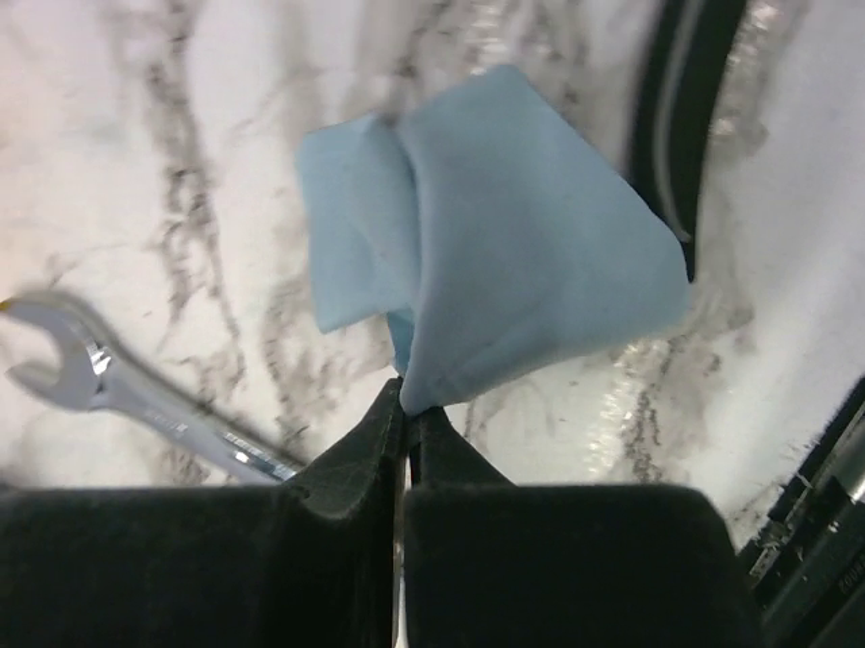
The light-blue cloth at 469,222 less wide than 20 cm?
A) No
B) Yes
B) Yes

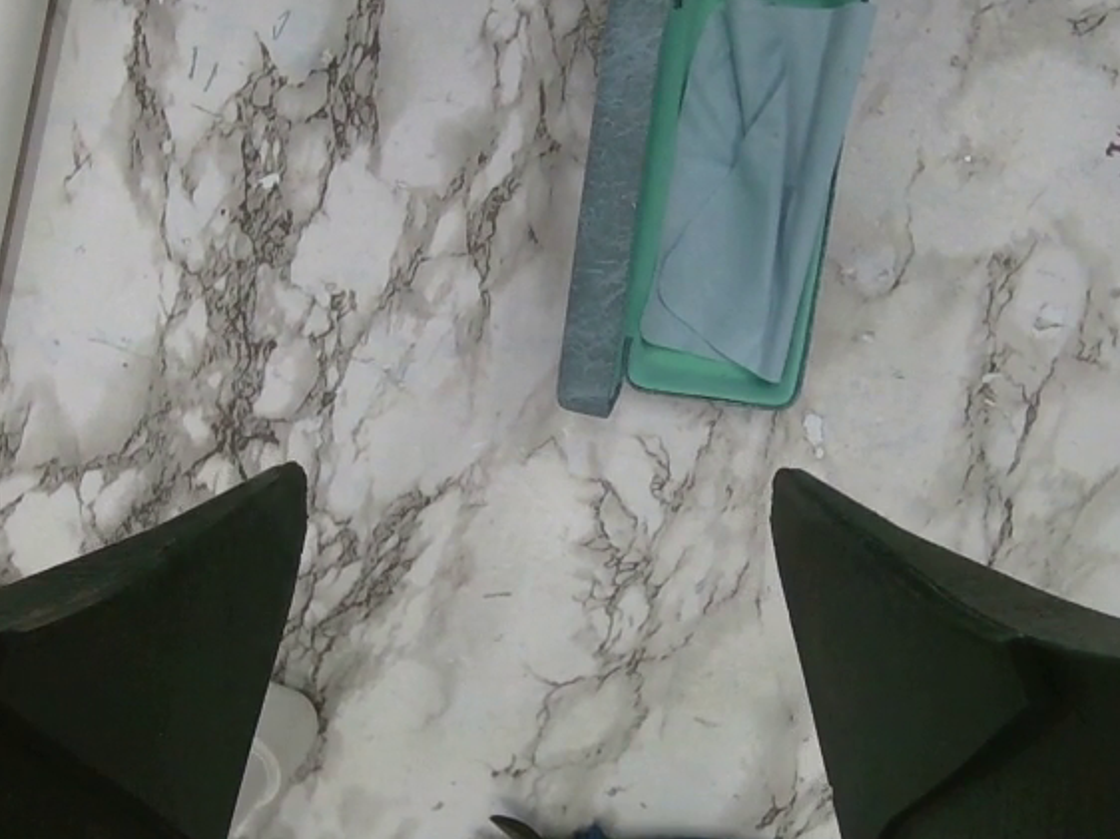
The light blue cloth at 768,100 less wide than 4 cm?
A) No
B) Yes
A) No

